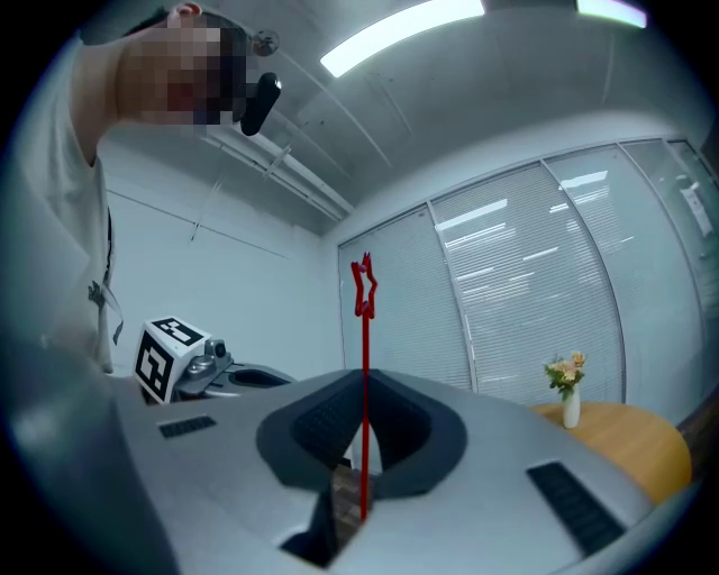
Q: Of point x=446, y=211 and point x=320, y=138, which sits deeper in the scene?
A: Point x=320, y=138.
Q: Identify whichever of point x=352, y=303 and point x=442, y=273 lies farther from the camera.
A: Point x=352, y=303.
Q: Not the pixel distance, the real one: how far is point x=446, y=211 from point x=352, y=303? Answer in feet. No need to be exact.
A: 4 feet.
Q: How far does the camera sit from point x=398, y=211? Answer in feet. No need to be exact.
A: 5 feet.
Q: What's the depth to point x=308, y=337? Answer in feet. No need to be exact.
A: 5 feet.
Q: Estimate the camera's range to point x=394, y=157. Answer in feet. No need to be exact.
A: 5 feet.
